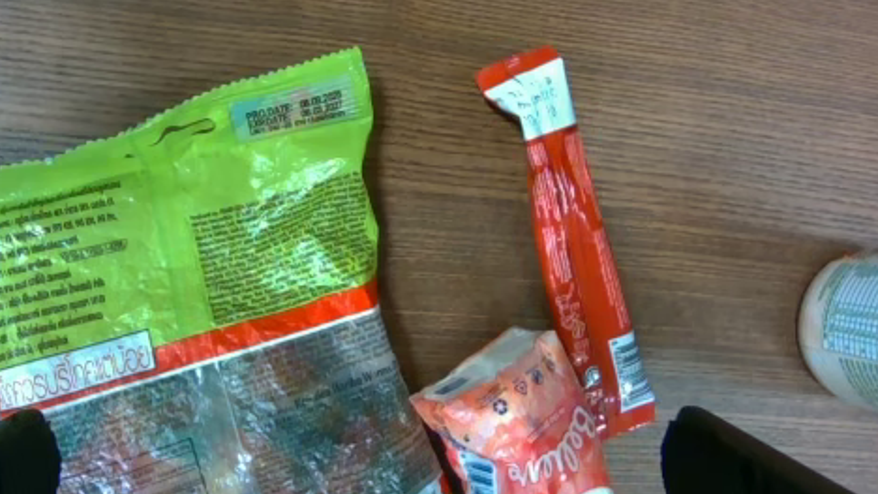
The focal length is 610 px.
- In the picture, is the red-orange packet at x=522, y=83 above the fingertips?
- Yes.
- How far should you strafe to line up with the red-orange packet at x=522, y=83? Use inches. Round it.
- It comes to 2 in right.
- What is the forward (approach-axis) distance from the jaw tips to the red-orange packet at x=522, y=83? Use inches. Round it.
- Around 6 in forward.
